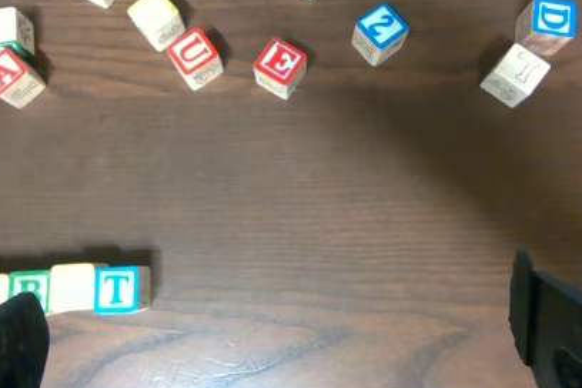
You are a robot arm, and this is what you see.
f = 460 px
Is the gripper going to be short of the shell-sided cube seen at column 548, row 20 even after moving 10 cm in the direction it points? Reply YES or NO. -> YES.
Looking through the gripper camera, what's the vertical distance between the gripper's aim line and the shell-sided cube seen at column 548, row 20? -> Approximately 2.1 cm up.
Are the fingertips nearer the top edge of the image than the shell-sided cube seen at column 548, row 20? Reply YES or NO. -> NO.
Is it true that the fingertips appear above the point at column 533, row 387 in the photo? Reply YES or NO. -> YES.
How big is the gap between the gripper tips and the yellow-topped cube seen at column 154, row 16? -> The gap is 31.2 cm.
